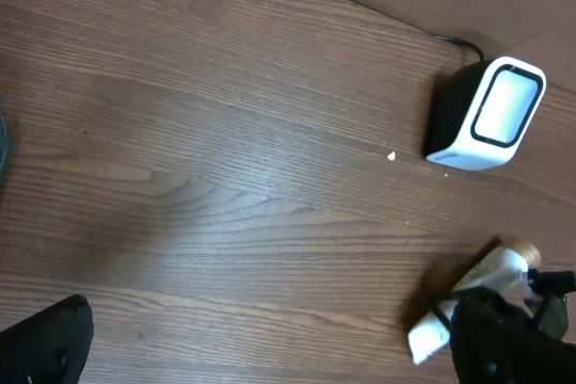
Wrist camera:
Do you know how wide the white barcode scanner is? Tell me briefly.

Around 104 millimetres across.

How far back from the lens is the white barcode scanner? Tell me briefly.

Its depth is about 379 millimetres.

